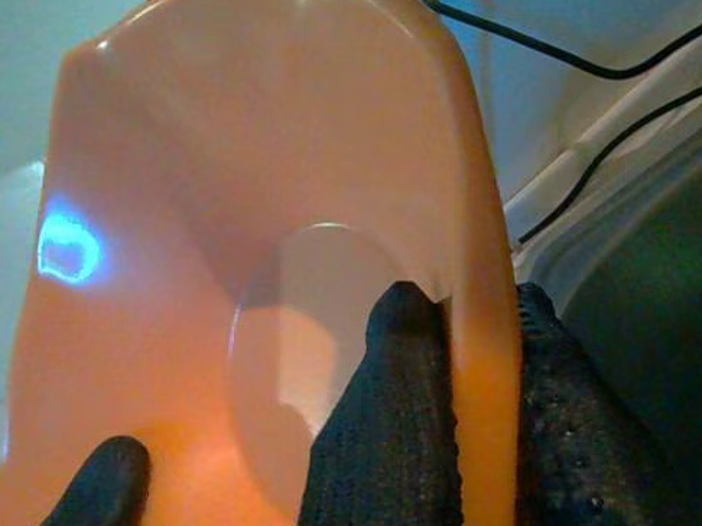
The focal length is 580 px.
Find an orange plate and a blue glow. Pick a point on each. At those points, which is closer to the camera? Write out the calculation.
Orange plate: at (182, 132), depth ≈ 17.6 cm
Blue glow: at (67, 247), depth ≈ 19.9 cm
Comparison: 17.6 < 19.9
Answer: orange plate
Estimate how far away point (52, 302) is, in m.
0.200
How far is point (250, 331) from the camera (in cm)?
19.0
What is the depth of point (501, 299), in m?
0.072
